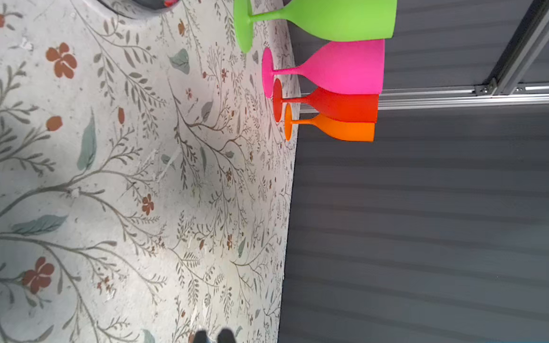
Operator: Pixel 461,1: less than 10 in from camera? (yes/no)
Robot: No
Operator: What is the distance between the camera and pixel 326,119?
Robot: 67.1 cm
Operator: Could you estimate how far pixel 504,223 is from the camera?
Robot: 77.0 cm
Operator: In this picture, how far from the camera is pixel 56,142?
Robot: 13.7 cm
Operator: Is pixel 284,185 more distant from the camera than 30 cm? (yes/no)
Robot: Yes
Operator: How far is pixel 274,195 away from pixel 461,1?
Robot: 48.4 cm
